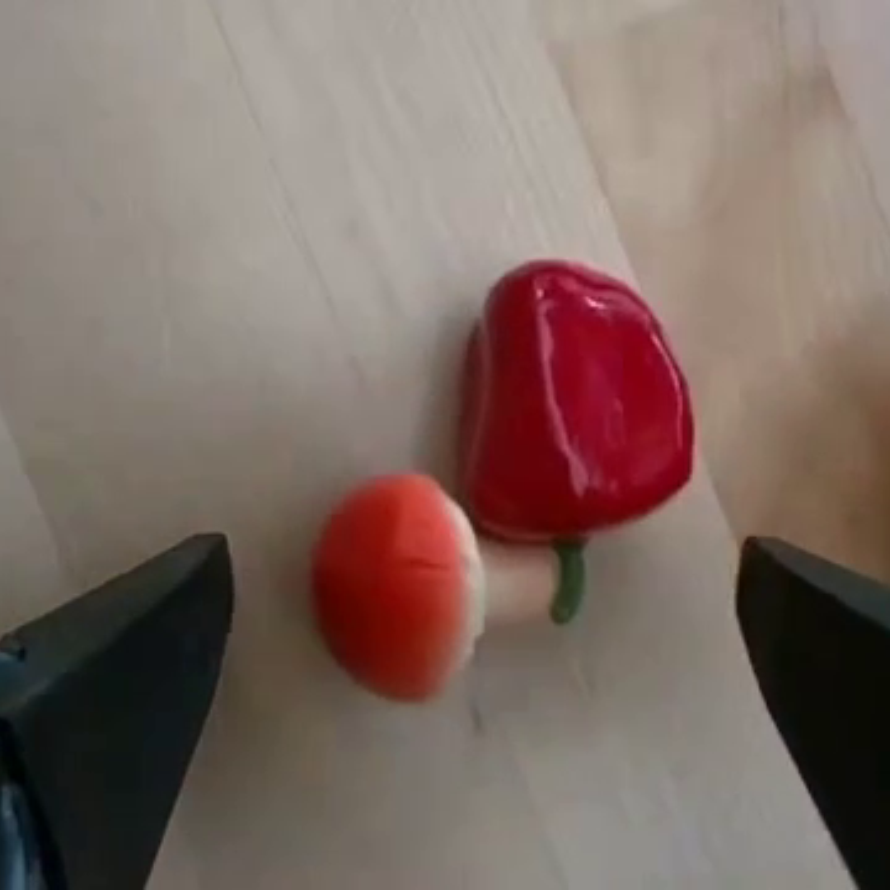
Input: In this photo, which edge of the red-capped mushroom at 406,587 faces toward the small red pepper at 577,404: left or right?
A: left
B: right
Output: B
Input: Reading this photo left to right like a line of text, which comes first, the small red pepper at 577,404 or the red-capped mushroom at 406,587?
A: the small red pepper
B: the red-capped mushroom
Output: B
